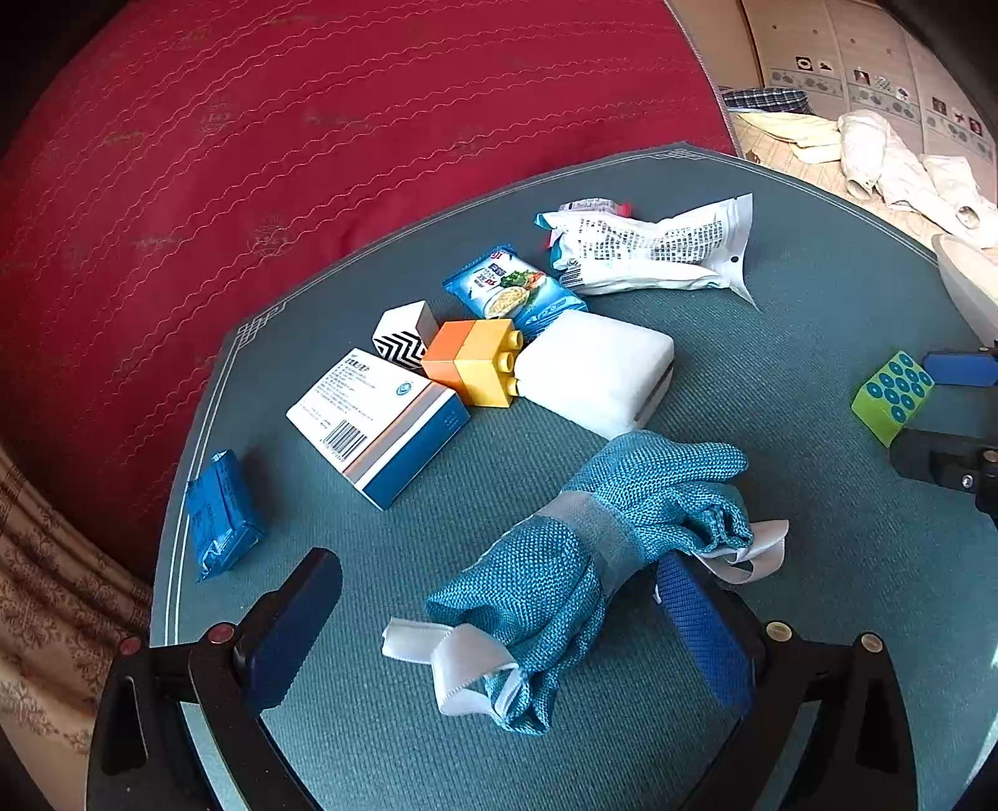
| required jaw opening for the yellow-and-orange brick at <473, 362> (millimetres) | 45 |
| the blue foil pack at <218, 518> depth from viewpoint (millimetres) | 171 |
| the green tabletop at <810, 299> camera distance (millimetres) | 179 |
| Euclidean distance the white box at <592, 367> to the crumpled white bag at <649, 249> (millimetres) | 98 |
